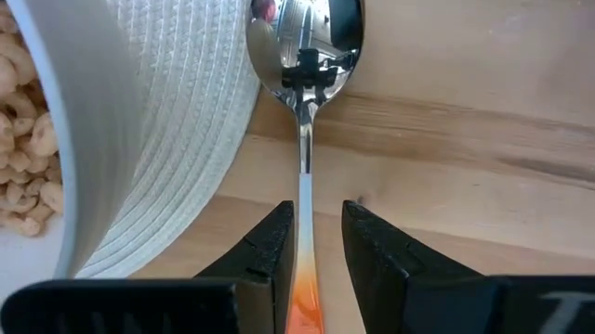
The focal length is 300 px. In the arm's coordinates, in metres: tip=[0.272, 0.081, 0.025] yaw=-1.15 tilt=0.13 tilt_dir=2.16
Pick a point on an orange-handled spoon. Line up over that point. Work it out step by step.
Orange-handled spoon: pixel (304, 139)
Where the gripper would land: (334, 189)
Gap right in the image: about -0.012 m
Gap up in the image: about 0.025 m
Image right, in the arm's axes = (cos(yaw), sin(yaw)) = (cos(-1.15), sin(-1.15)) = (0.408, -0.913)
Image up, in the arm's axes = (-sin(yaw), cos(yaw)) = (0.913, 0.408)
Move = gap right * image right + gap up * image up = -0.012 * (0.408, -0.913) + 0.025 * (0.913, 0.408) = (0.018, 0.021) m
Goal = tip + move = (0.272, 0.081) + (0.018, 0.021) = (0.290, 0.102) m
Length of the move = sqrt(0.018^2 + 0.021^2) = 0.028 m
Lined up before the move (within 0.02 m)? 0.028 >= 0.02, so no
